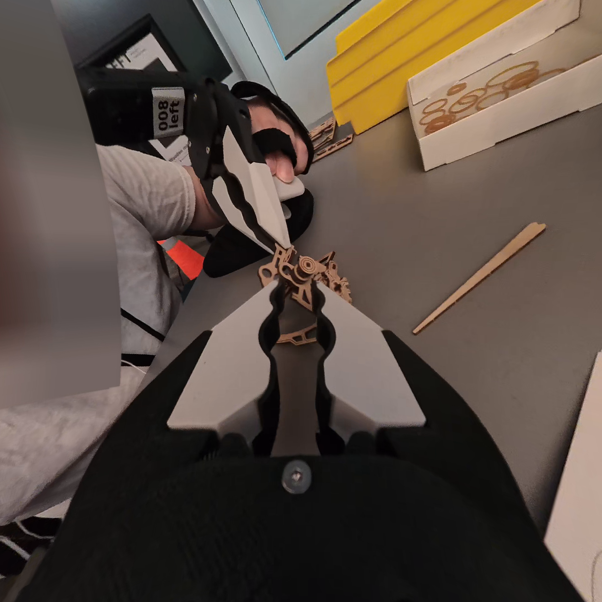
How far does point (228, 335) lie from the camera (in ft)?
0.303

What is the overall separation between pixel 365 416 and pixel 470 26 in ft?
1.492

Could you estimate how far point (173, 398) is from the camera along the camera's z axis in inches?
2.75

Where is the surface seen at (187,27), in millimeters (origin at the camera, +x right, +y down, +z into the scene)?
(-440, -1055, 975)

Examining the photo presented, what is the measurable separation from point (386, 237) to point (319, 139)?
37.3 centimetres

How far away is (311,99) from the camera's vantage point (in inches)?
91.65

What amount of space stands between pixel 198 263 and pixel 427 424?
6.498 feet

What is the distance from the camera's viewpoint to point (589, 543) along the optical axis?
0.082 metres

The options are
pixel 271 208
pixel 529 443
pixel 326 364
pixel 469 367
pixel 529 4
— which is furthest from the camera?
pixel 529 4

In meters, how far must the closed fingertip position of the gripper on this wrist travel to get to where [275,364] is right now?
0.080

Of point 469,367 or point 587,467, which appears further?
point 469,367

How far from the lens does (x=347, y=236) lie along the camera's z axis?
0.260m

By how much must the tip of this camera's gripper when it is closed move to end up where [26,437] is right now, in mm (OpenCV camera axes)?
(-242, 135, 71)

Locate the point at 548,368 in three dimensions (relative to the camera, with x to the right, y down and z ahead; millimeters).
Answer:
(116, 32, 119)

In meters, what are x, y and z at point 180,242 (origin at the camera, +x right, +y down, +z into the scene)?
(-0.860, -0.419, 1.798)

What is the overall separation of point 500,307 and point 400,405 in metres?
0.119

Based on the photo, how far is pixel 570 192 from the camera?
163 mm

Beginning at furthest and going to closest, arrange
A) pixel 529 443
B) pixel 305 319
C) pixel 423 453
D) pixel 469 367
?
1. pixel 305 319
2. pixel 469 367
3. pixel 529 443
4. pixel 423 453

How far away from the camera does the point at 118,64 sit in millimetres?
624

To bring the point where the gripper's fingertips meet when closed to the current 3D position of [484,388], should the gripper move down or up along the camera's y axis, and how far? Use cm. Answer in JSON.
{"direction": "down", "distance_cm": 5.7}

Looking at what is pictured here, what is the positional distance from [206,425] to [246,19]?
3.009 metres

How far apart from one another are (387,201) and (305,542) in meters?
0.275

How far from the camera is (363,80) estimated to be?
341 millimetres

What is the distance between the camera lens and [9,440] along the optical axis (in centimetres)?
21.7

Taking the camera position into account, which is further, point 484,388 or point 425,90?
point 425,90

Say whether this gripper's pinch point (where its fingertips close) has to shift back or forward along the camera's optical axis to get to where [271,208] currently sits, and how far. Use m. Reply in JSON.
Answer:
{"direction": "forward", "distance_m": 0.032}

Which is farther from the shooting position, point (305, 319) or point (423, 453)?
point (305, 319)
